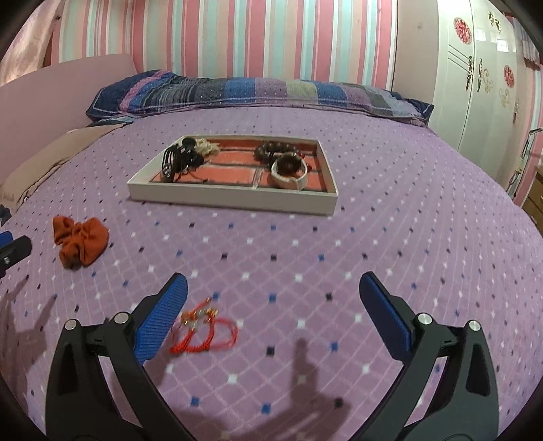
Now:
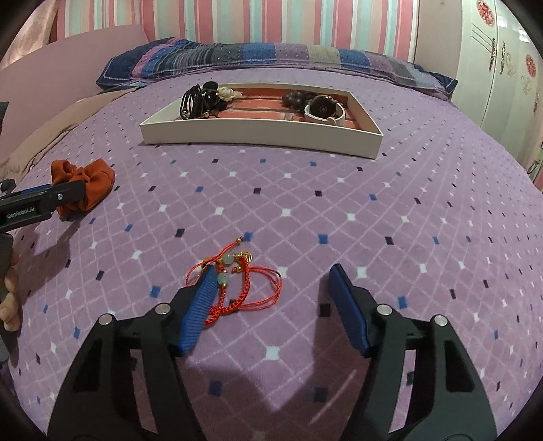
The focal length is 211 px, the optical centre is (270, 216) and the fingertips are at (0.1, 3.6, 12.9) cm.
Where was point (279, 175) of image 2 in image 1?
[243, 240]
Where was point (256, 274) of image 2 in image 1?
[221, 324]
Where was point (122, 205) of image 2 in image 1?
[117, 262]
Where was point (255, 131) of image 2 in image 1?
[225, 197]
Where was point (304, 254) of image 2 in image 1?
[257, 310]
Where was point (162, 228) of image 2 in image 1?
[152, 286]
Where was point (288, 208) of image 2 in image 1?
[248, 271]
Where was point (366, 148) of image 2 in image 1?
[323, 208]
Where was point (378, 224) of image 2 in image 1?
[321, 283]
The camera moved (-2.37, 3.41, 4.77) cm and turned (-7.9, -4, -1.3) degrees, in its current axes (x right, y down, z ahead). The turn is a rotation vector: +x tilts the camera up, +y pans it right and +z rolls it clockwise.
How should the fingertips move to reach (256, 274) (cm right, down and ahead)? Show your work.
In image 1: (221, 324)
Lens distortion: too large to triangulate
Depth by eye ≈ 12.8 cm
Right of the camera = (x - centre x) × depth / focal length = (256 - 270) × 12.8 / 211 = -0.8 cm
Down from the camera = (y - centre y) × depth / focal length = (274 - 216) × 12.8 / 211 = 3.5 cm
From the fingertips = (right, down, depth) - fingertips = (-0.8, 3.5, 12.8) - (0.1, 3.6, 12.9) = (-0.9, -0.1, -0.1) cm
Between the fingers? yes
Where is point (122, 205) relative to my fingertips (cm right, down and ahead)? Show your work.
In image 1: (117, 262)
Lens distortion: too large to triangulate
Depth by eye ≈ 17.1 cm
Right of the camera ≈ -14.8 cm
Down from the camera ≈ -1.1 cm
From the fingertips = (right, down, depth) - fingertips = (-14.8, -1.1, 17.1) - (0.1, 3.6, 12.9) = (-14.9, -4.7, 4.2) cm
Between the fingers? no
